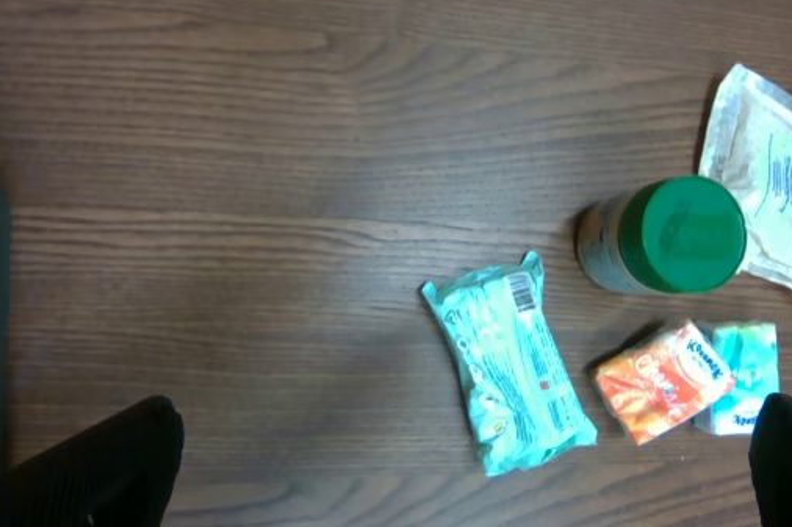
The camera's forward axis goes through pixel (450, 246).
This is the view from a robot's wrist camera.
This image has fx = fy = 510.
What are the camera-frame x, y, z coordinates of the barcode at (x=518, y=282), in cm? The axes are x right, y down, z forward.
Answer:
(4.4, 2.2, 32.2)
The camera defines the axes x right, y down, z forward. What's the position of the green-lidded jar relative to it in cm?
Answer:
(11.5, -0.6, 27.5)
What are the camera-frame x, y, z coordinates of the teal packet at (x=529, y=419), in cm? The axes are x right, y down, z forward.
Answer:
(4.9, 10.6, 31.1)
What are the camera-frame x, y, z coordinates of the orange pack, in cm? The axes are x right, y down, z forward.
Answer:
(13.7, 8.4, 32.3)
